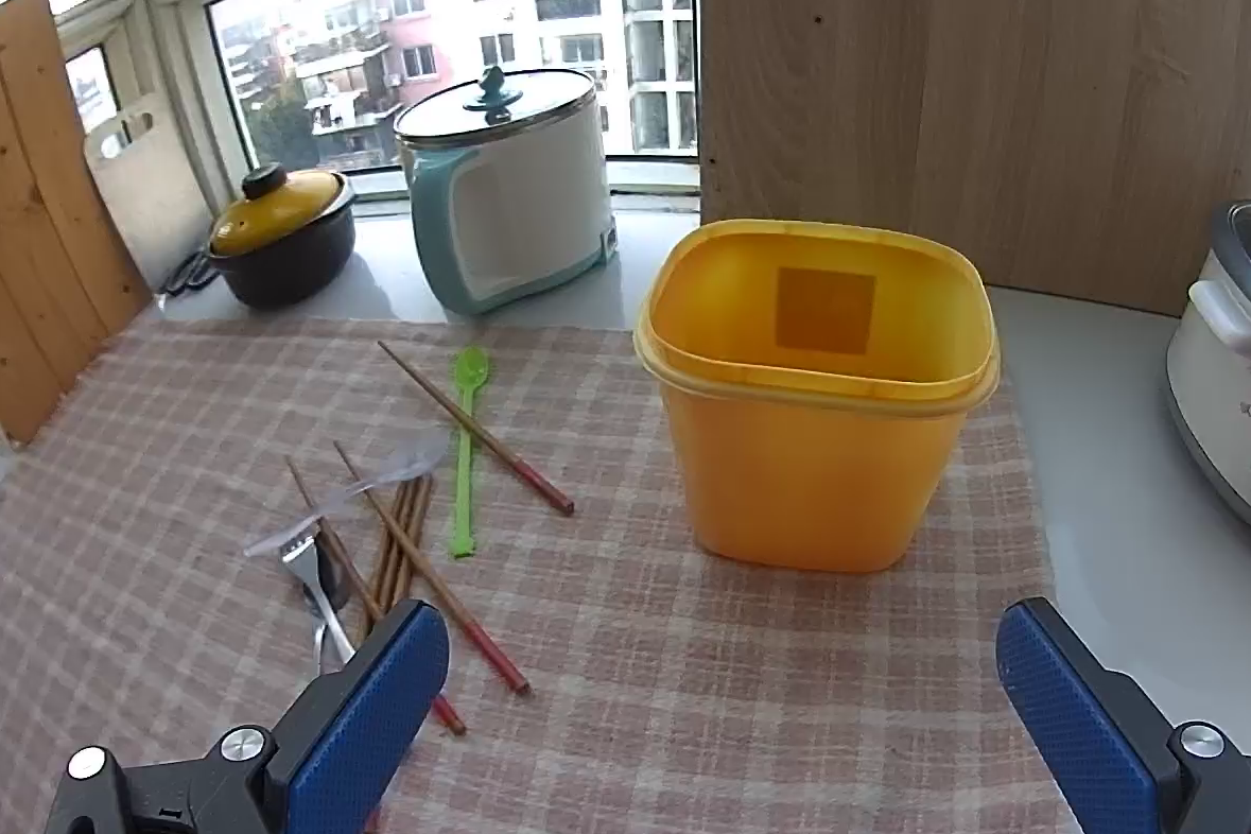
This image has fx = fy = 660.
<question>The wooden board near 1010,36 and the yellow lid near 279,198: distance? Use centimetres. Reply in plain English.</question>
<answer>That's roughly 64.2 cm.</answer>
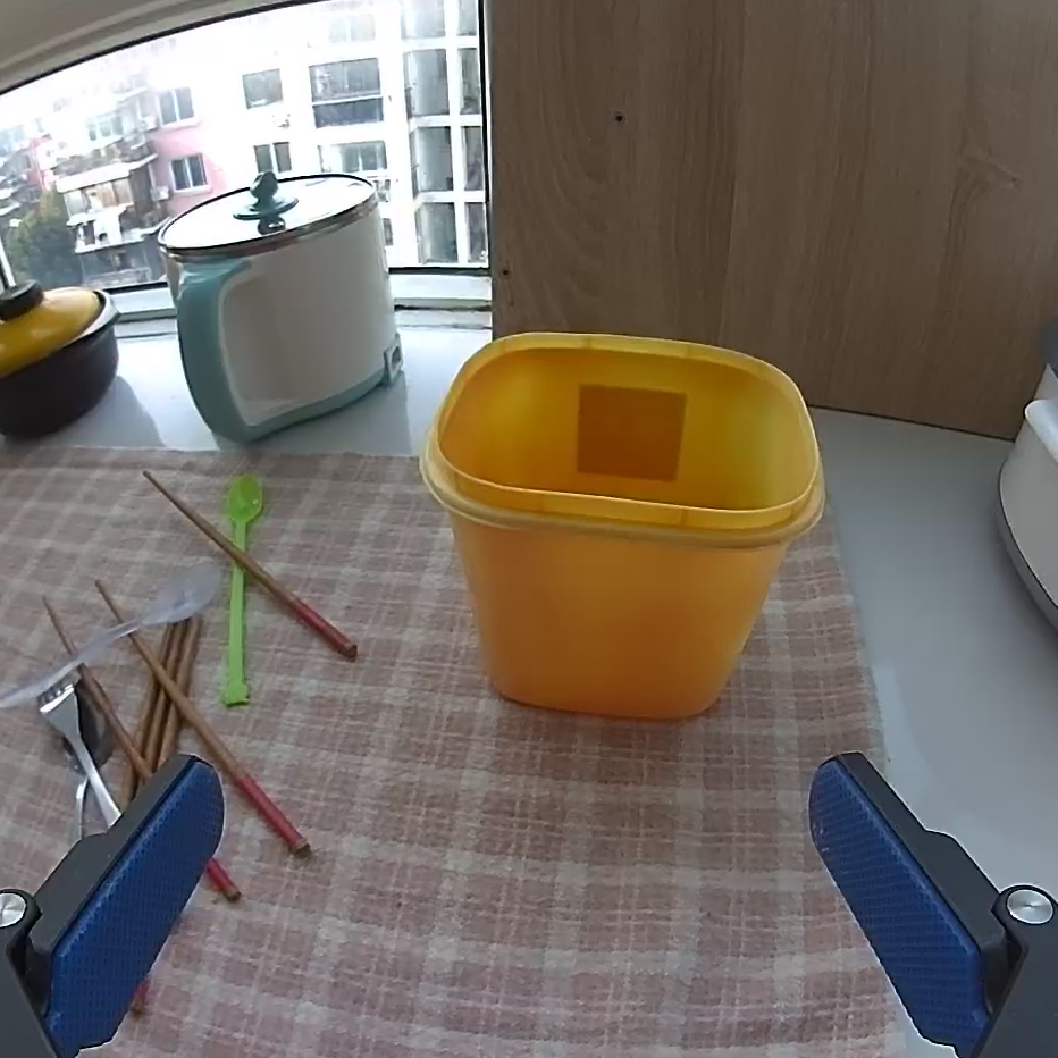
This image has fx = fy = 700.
<question>The yellow container near 616,556 and the yellow lid near 35,321: distance? Use centimetres. Reply in plain English.</question>
<answer>That's roughly 54.8 cm.</answer>
